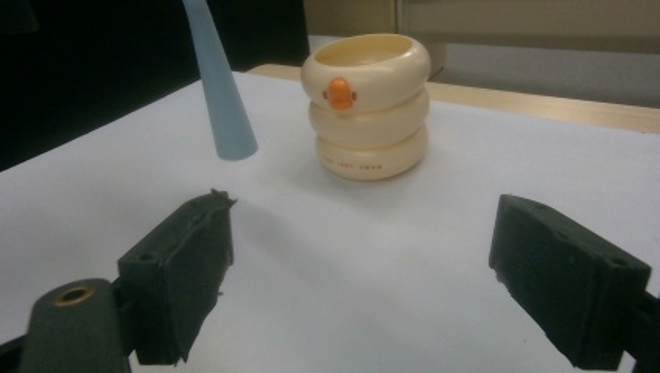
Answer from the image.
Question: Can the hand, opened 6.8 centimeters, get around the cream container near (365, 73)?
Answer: nope

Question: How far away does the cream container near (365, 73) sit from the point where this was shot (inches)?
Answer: about 9.3 inches

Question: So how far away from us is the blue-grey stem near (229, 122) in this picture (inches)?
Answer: about 9.1 inches

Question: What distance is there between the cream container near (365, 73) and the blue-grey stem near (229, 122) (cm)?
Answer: about 10.0 centimeters

